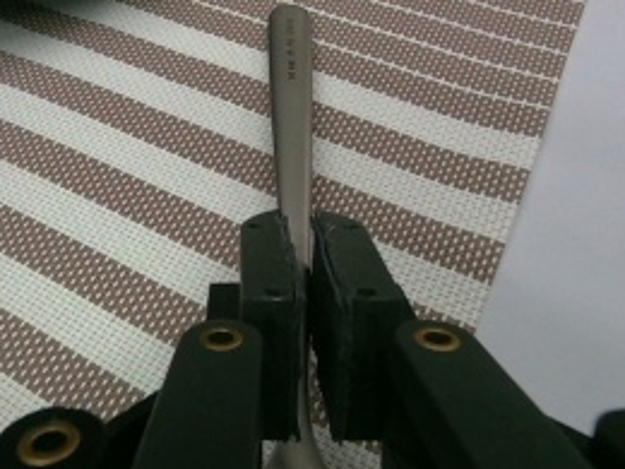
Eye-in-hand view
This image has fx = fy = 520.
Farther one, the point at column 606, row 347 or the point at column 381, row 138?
point at column 381, row 138
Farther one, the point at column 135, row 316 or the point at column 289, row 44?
point at column 289, row 44
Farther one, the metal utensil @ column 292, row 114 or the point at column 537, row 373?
metal utensil @ column 292, row 114
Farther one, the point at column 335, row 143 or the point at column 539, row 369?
point at column 335, row 143
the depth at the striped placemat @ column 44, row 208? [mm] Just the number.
127
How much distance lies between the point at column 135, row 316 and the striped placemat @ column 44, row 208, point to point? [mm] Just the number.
40
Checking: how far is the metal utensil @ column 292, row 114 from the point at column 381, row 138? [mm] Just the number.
25
